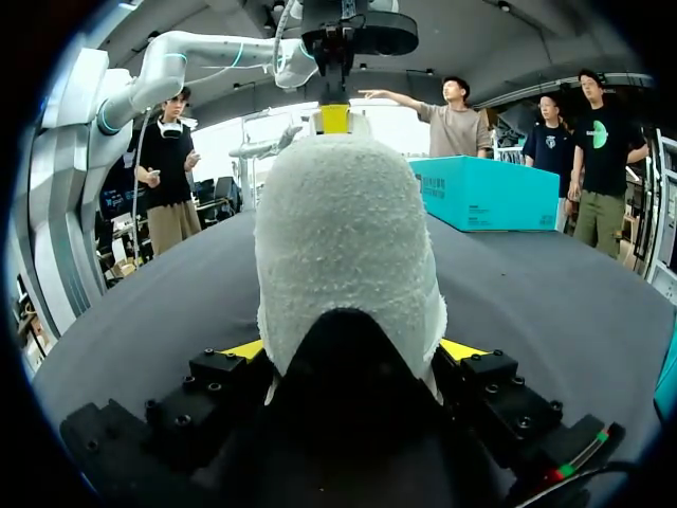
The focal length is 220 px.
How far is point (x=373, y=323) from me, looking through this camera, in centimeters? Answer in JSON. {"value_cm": 6.0}
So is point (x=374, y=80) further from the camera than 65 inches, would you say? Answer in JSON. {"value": true}
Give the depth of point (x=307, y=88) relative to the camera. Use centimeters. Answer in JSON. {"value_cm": 360.5}
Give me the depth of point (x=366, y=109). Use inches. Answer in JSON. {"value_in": 149.1}
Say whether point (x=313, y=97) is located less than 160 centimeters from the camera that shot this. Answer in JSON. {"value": false}
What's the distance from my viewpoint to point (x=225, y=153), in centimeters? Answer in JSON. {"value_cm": 387.9}
